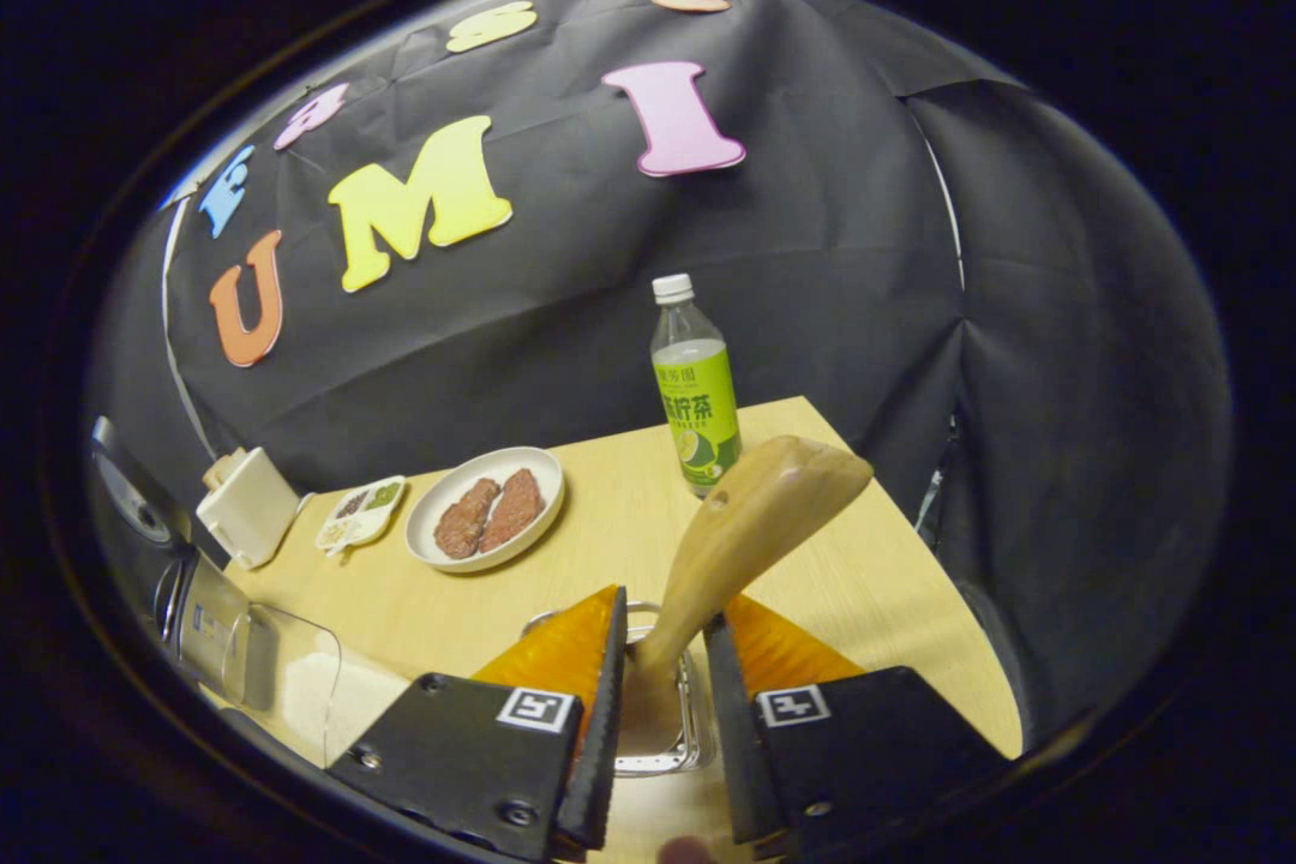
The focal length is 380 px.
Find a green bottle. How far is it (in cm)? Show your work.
Position in the image: (689, 355)
Opposite edges: (661, 391), (731, 377)
Apparent size = √((731 − 661)² + (391 − 377)²) = 71 px
Physical size ≈ 5.7 cm
Distance = focal length × physical size / apparent size = 380 × 5.7 / 71 = 30.5 cm
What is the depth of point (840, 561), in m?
0.240
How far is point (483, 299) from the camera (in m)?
0.526
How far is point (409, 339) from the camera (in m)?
0.539
